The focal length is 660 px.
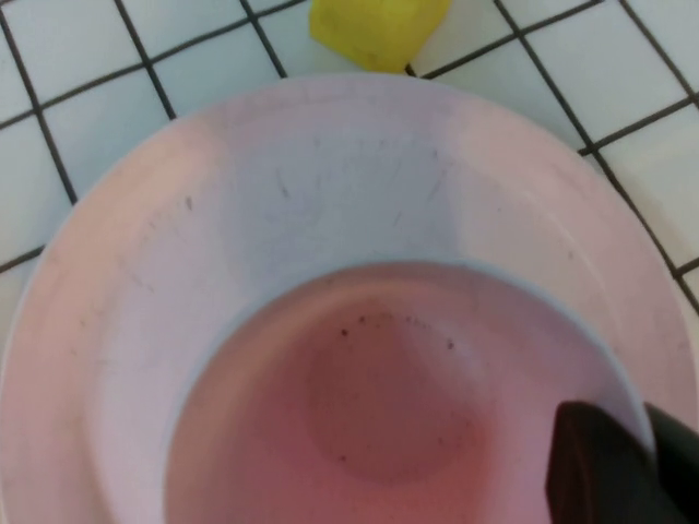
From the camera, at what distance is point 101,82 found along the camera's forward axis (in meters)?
0.24

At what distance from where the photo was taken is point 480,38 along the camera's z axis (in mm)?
250

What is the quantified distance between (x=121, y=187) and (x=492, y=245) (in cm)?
12.1

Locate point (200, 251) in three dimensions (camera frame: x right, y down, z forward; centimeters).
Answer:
(-4.5, -0.6, 21.2)

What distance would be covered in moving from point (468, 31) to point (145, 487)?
19.5cm

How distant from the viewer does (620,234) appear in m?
0.21

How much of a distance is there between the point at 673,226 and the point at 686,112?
0.04 metres

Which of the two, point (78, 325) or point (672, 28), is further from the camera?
point (672, 28)

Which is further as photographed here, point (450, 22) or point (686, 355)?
point (450, 22)

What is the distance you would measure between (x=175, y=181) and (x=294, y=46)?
0.233 ft

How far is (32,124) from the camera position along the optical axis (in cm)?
23.9

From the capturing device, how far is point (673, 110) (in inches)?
9.51

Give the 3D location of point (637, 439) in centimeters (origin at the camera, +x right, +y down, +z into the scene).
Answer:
(4.4, 2.5, 9.9)

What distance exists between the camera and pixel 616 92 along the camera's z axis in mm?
243

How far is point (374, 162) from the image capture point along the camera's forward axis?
0.22 meters

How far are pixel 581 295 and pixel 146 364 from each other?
0.14 metres

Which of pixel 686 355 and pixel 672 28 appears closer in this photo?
pixel 686 355

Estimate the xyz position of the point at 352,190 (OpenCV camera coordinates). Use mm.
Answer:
(4, -26, 216)

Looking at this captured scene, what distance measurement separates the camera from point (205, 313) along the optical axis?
208 millimetres

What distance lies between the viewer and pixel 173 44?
0.25 metres

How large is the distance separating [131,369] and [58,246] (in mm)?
45
